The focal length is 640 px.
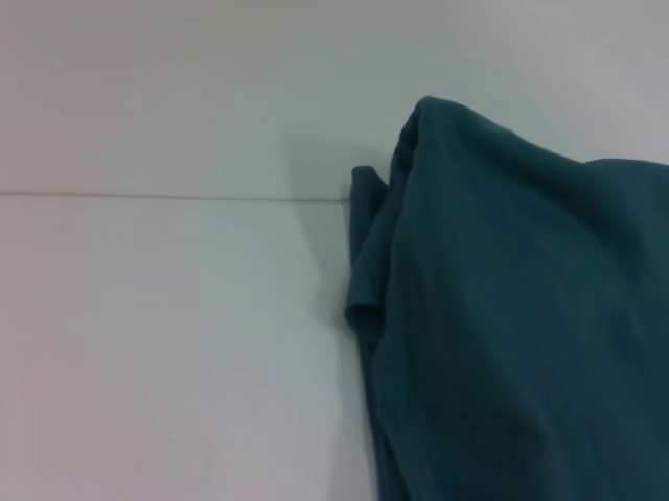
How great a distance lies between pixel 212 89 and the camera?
38.3 centimetres

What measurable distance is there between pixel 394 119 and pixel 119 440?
272 millimetres

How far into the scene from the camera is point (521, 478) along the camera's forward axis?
8.43 inches

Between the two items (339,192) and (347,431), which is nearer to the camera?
(347,431)

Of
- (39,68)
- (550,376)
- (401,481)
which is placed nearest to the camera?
(401,481)

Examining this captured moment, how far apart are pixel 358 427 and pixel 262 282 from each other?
0.255 feet

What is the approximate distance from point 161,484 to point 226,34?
0.33 m

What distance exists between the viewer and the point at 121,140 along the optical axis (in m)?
0.33

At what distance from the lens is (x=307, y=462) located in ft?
0.73

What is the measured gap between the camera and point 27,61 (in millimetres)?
358

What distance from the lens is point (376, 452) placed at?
232 millimetres

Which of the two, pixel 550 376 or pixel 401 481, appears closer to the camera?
pixel 401 481

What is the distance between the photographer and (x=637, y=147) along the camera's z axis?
465mm

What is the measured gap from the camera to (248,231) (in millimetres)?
300

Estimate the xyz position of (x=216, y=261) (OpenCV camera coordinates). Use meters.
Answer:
(-0.049, 0.003, 0.281)

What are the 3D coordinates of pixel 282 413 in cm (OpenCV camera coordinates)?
(-1.7, 5.8, 23.4)

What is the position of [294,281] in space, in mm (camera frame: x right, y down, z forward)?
(-15, 12, 284)

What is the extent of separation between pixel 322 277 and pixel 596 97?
0.34m

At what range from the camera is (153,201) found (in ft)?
0.98

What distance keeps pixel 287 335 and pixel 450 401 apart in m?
0.07

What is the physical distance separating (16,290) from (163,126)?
0.13 m

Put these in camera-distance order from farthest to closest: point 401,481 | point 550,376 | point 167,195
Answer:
1. point 167,195
2. point 550,376
3. point 401,481

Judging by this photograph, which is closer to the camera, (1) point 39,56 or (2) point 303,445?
(2) point 303,445
